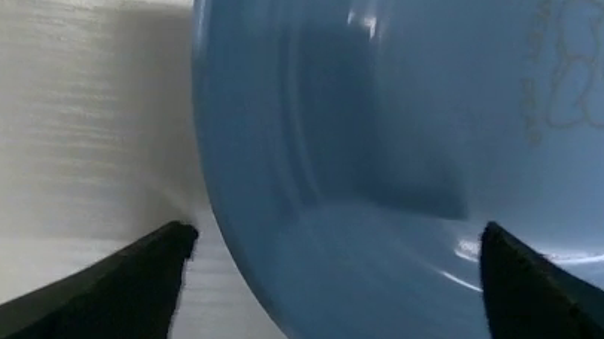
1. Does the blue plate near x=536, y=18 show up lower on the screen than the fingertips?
no
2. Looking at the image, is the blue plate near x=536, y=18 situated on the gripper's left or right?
right
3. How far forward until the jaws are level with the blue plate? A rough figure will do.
35 millimetres
